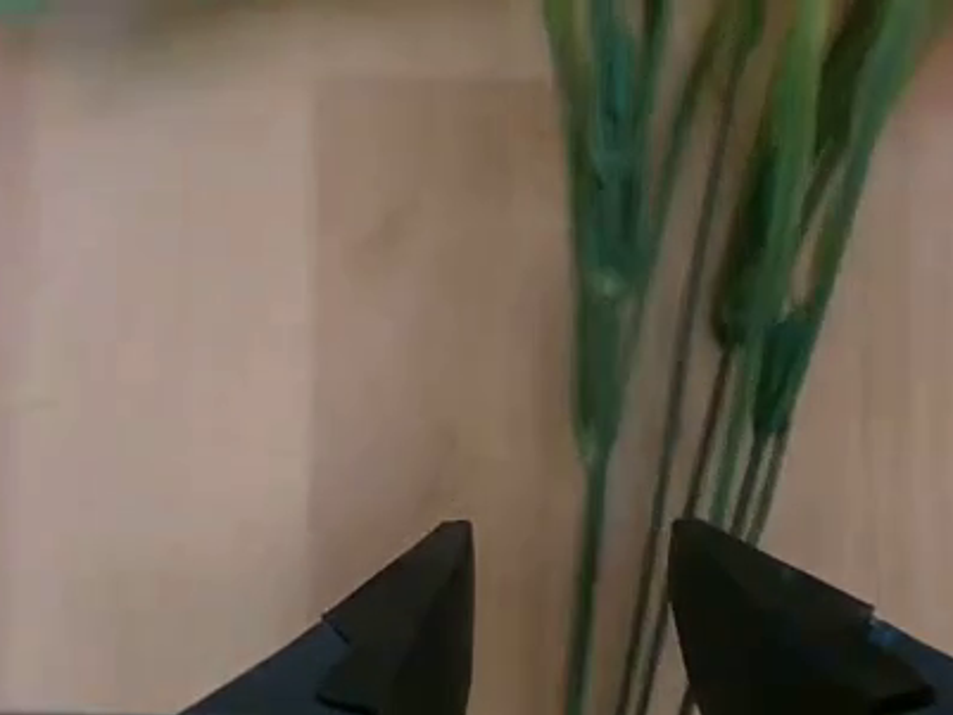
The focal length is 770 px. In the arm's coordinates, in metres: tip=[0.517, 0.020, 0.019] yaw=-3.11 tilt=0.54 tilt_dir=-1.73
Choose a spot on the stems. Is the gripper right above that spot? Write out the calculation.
Stems: at (592, 519)
Where the gripper would land: (558, 570)
Offset right in the picture ≈ 0.005 m
Offset up in the picture ≈ 0.009 m
Picture right, in the arm's axes = (cos(yaw), sin(yaw)) = (cos(-3.11), sin(-3.11)) = (-1.000, -0.032)
Picture up, in the arm's axes = (-sin(yaw), cos(yaw)) = (0.032, -1.000)
Move = offset right × picture right + offset up × picture up = 0.005 × (-1.000, -0.032) + 0.009 × (0.032, -1.000) = (-0.005, -0.009) m
Target = tip + move = (0.517, 0.020) + (-0.005, -0.009) = (0.512, 0.011) m
Distance to move = √((-0.005)² + (-0.009)²) = 0.010 m
Lined up (within 0.02 m)? 0.010 < 0.02, so yes
